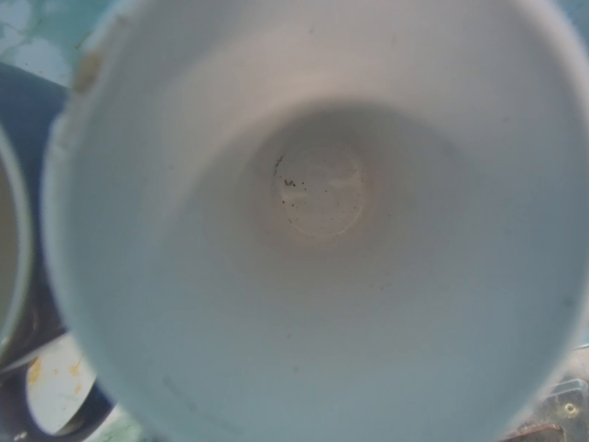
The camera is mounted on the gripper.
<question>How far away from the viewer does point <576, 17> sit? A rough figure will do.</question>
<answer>The depth is 12 cm.</answer>
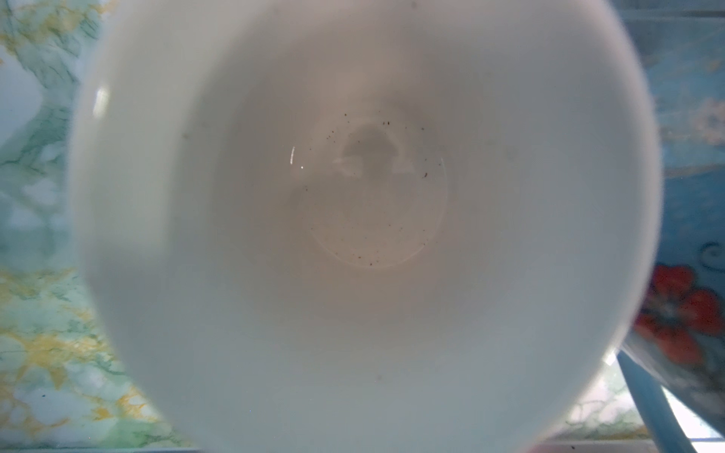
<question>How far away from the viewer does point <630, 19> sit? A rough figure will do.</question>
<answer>The depth is 14 cm.</answer>
